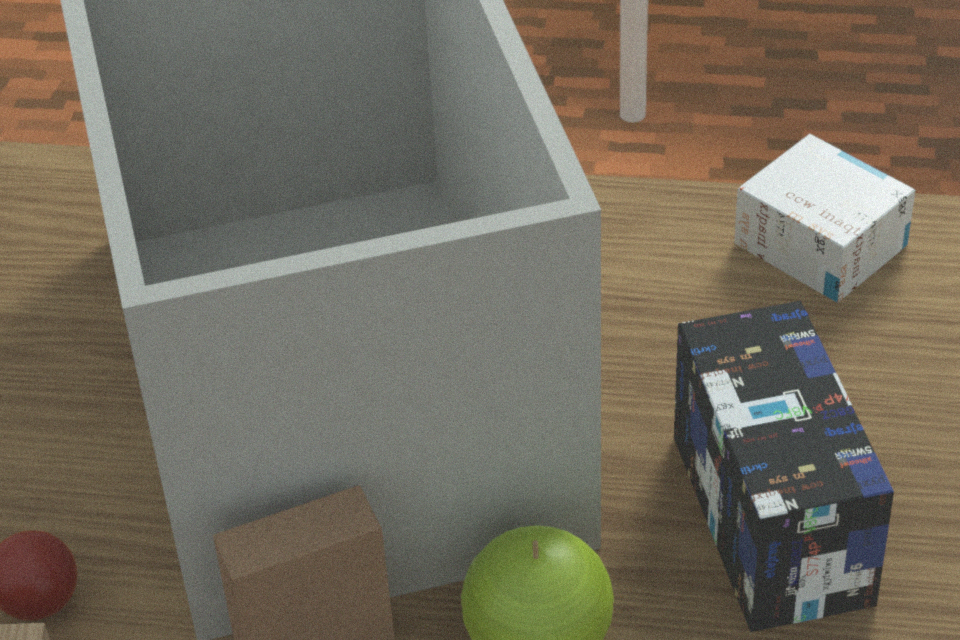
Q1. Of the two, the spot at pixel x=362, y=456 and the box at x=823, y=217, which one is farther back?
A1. The box at x=823, y=217.

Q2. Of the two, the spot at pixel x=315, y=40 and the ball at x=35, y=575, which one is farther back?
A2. The spot at pixel x=315, y=40.

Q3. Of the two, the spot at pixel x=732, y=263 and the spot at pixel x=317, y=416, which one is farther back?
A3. The spot at pixel x=732, y=263.

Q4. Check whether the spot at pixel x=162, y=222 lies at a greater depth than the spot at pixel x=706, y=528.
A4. Yes.

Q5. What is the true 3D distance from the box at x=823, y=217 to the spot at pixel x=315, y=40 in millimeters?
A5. Approx. 291 mm.

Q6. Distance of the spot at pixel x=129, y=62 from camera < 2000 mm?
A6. Yes.

